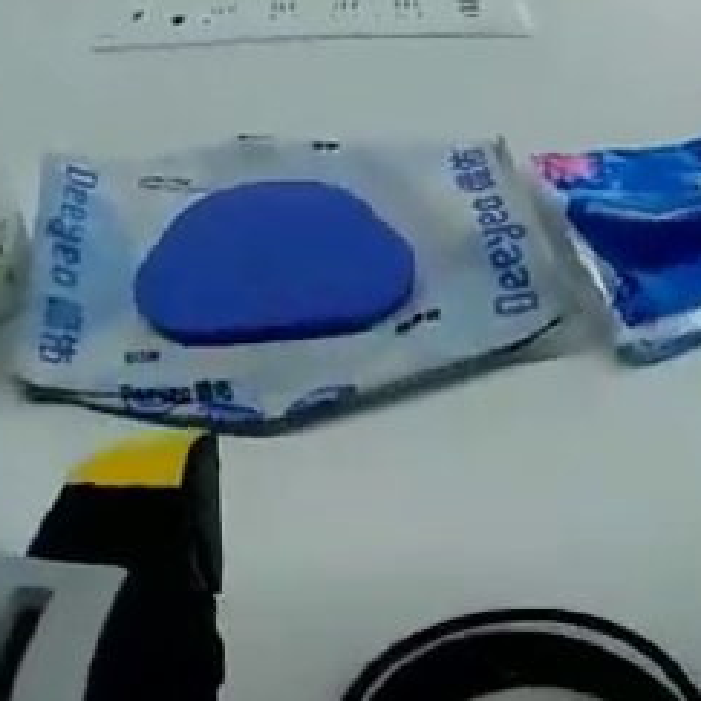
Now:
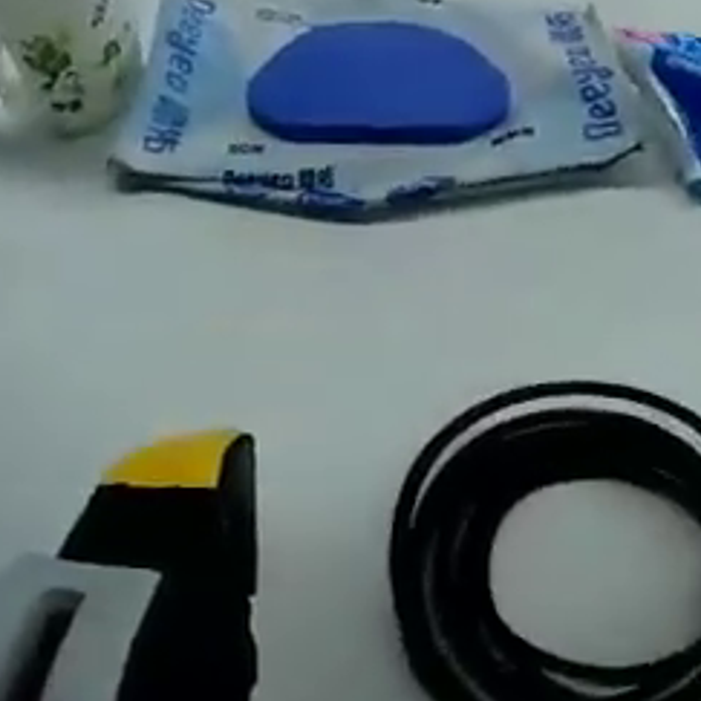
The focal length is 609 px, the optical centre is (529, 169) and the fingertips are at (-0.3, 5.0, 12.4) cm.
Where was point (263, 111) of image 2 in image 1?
[154, 313]
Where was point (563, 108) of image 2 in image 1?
[473, 279]
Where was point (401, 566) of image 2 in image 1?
out of view
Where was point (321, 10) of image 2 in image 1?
[211, 171]
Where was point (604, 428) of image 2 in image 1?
[533, 645]
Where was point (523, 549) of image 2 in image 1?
out of view
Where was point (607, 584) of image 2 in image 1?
out of view
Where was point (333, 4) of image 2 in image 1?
[223, 163]
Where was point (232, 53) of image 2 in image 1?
[119, 236]
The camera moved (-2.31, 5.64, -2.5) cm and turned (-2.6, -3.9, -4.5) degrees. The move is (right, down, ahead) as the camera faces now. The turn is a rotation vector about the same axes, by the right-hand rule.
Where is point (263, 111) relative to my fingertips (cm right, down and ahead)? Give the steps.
Same point in image 1: (154, 313)
Lens distortion: too large to triangulate
Depth by eye ≈ 22.6 cm
Right of the camera ≈ -10.6 cm
Down from the camera ≈ -2.3 cm
From the fingertips = (right, down, depth) - fingertips = (-10.6, -2.3, 22.6) - (-0.3, 5.0, 12.4) = (-10.3, -7.3, 10.2) cm
Between the fingers? no
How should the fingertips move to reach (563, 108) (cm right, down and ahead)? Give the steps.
Same point in image 1: (473, 279)
Lens distortion: small
Corrected for the turn = (473, 279) rotated by (2.6, 3.9, 4.5) degrees = (508, 247)
Shift in y = 247 - 108 = 139 px
Pixels from centre = 247 - 169 = 78 px
Depth = (focal length · move down - pixels from centre · move ahead) / shift = (609 · 5.64 - 78 · (-2.5)) / 139 = (3434.76 - (-195)) / 139 = 3629.76 / 139 = 26.1 cm
Right of the camera = (x - centre x) · depth / focal length = (563 - 529) · 26.1 / 609 = 1.5 cm
Down from the camera = (y - centre y) · depth / focal length = (108 - 169) · 26.1 / 609 = -2.6 cm
From the fingertips = (right, down, depth) - fingertips = (1.5, -2.6, 26.1) - (-0.3, 5.0, 12.4) = (1.8, -7.6, 13.7) cm
Between the fingers? no
